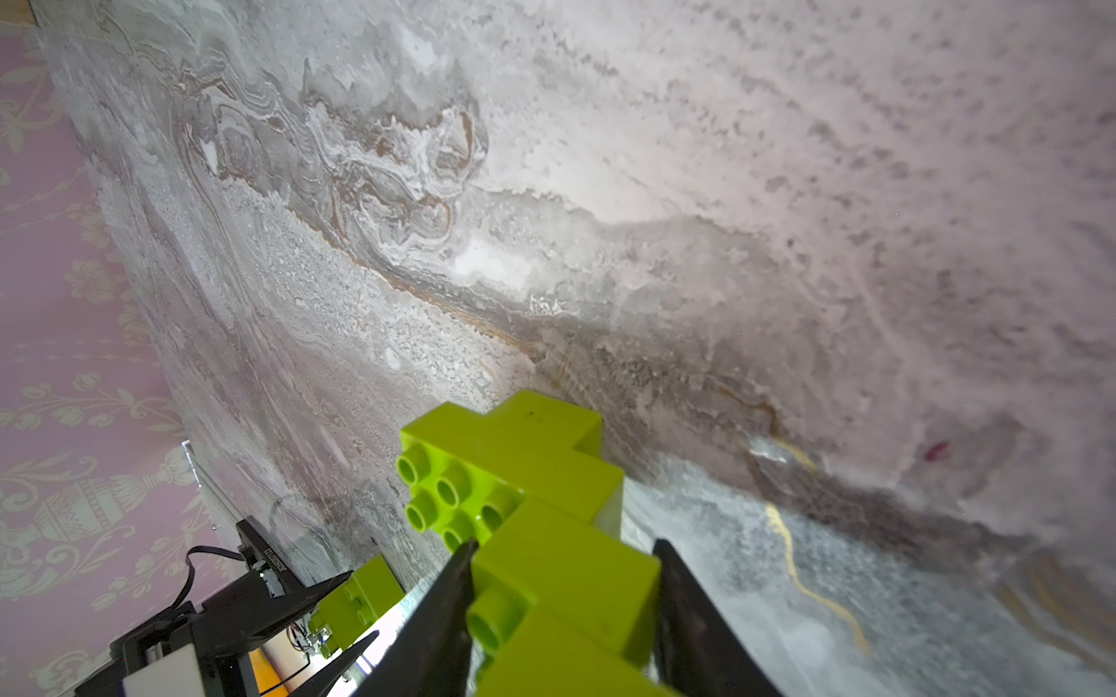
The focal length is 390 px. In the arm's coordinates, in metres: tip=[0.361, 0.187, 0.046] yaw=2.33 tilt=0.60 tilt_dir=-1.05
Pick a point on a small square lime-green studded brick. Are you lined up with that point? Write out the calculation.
Small square lime-green studded brick: at (552, 564)
Spot straight below the gripper: (561, 564)
Gap right in the image ≈ 0.007 m (as if seen from straight overhead; perspective puts the point's pixel left of the landing spot)
Gap up in the image ≈ 0.014 m
Image right, in the arm's axes = (cos(yaw), sin(yaw)) = (cos(2.33), sin(2.33)) = (-0.688, 0.725)
Image up, in the arm's axes = (-sin(yaw), cos(yaw)) = (-0.725, -0.688)
Move = gap right * image right + gap up * image up = 0.007 * (-0.688, 0.725) + 0.014 * (-0.725, -0.688) = (-0.015, -0.005) m
New position = tip + move = (0.361, 0.187) + (-0.015, -0.005) = (0.346, 0.182) m
Distance to move = sqrt((-0.015)^2 + (-0.005)^2) = 0.016 m
Lined up (within 0.02 m)? 0.016 < 0.02, so yes
